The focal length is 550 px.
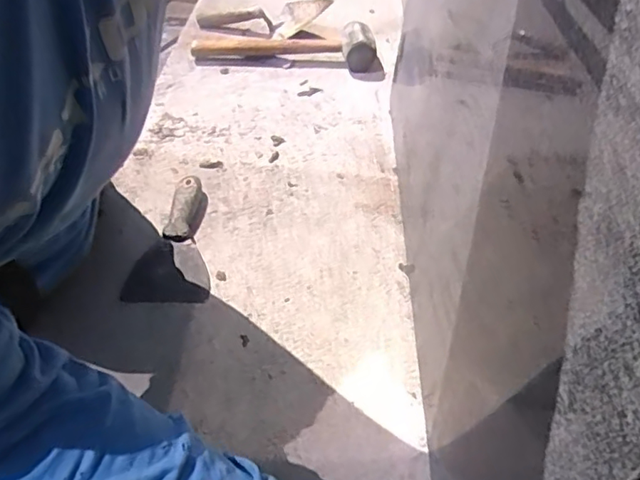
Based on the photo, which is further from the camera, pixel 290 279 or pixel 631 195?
pixel 290 279

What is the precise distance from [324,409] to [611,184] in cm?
38.5

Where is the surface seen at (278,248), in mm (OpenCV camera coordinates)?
(-53, 11, 704)

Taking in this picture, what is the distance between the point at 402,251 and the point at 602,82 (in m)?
0.470

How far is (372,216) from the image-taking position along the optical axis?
2.486 ft

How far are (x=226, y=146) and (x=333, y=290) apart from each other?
1.065 ft

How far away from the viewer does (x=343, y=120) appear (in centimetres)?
93.5

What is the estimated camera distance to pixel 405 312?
64.1 cm

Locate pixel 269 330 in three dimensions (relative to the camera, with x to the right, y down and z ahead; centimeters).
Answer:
(-5.5, 10.0, 61.2)

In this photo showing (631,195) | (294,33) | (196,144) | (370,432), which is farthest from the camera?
(294,33)

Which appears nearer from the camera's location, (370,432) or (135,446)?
(135,446)

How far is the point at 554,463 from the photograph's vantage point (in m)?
0.270

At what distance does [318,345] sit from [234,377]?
9.6 centimetres

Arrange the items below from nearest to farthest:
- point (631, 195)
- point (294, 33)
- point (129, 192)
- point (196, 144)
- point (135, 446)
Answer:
point (631, 195) < point (135, 446) < point (129, 192) < point (196, 144) < point (294, 33)

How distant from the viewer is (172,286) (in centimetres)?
64.5

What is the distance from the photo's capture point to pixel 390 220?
29.65 inches

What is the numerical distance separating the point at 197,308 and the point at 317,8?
29.78 inches

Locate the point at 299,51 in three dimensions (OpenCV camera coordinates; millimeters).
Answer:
(-40, -367, 1080)

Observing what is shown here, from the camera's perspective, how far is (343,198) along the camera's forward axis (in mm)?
781

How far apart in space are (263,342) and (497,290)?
0.299 m

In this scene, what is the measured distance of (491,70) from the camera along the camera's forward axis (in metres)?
0.421

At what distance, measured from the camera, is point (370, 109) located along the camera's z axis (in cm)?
96.9

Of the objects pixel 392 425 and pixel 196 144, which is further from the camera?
pixel 196 144
